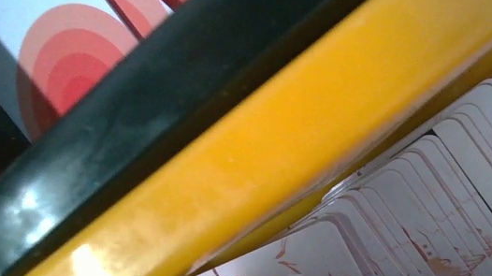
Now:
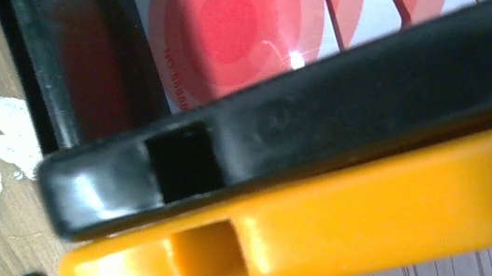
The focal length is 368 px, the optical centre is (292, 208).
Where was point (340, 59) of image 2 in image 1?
moved
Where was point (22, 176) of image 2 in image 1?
out of view
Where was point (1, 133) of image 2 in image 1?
out of view
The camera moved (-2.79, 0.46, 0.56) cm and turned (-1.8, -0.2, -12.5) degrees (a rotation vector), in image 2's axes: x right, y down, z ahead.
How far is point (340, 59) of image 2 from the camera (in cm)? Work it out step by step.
Same point in image 1: it moved, so can't triangulate
Depth by eye ≈ 3.4 cm
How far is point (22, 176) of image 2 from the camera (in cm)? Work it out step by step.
Same point in image 1: out of view, so can't triangulate
Depth by eye ≈ 12.8 cm
